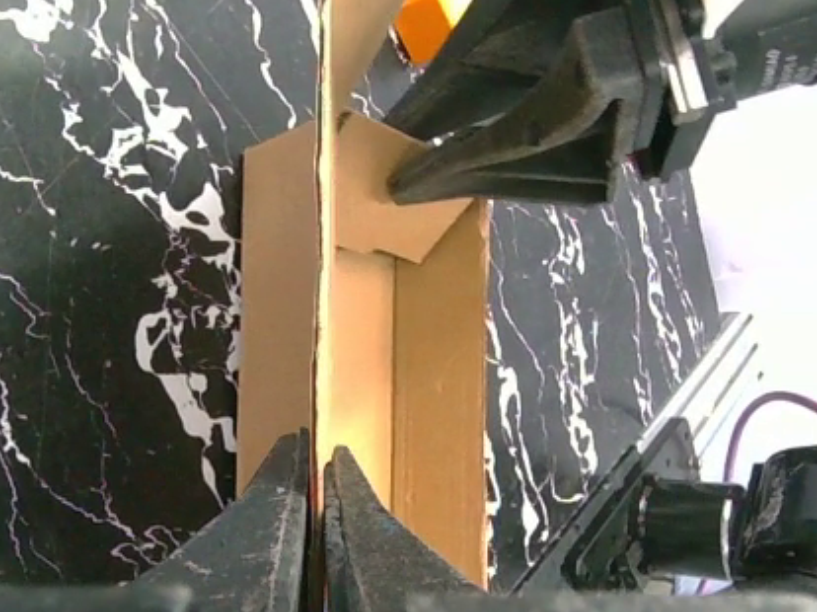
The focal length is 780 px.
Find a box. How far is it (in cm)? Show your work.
Position in the image: (364, 338)
Opposite edges: (242, 233), (485, 235)
Size in the image = sqrt((485 - 242)^2 + (235 - 233)^2) = 243 px
Physical size ≈ 9.9 cm
Distance = focal length * physical size / size in the image = 780 * 9.9 / 243 = 31.8 cm
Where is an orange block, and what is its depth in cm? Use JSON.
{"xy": [433, 8], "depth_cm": 35.0}
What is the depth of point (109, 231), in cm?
25.5
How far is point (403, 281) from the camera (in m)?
0.338
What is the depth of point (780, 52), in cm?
20.7
